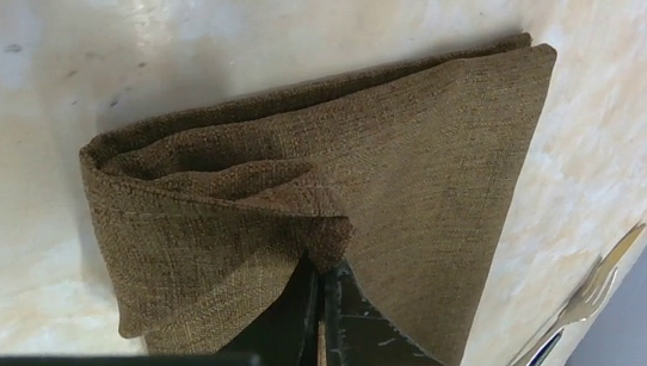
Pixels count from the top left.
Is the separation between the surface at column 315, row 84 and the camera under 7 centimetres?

No.

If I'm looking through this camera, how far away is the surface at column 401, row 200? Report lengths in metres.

Roughly 0.210 metres.

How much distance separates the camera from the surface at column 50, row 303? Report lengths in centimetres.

Roughly 15.1 centimetres.

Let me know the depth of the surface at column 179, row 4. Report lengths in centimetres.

Roughly 12.5 centimetres.

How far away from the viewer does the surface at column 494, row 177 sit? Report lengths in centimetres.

Roughly 23.5 centimetres.

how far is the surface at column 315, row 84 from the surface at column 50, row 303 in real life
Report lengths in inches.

Roughly 4.1 inches.

